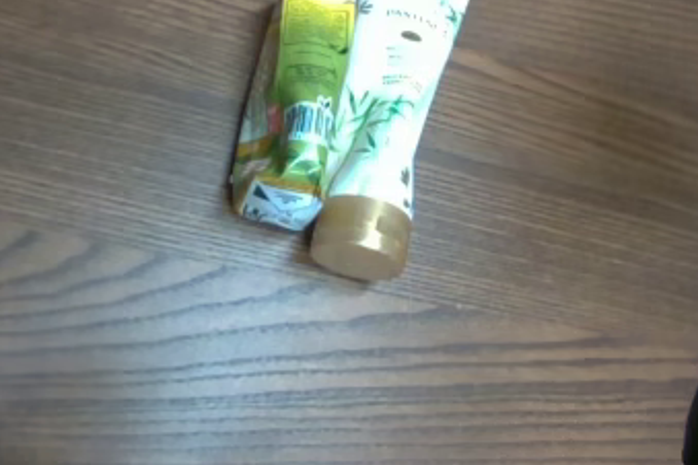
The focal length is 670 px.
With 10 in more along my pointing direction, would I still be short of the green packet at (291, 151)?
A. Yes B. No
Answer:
B.
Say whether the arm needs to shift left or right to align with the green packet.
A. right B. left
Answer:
B.
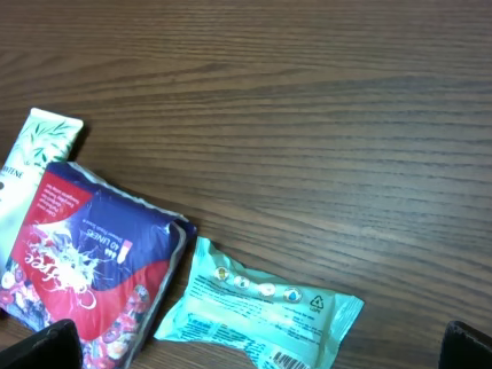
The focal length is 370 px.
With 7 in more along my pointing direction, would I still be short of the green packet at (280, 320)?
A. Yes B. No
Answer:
B.
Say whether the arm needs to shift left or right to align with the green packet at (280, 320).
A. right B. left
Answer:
A.
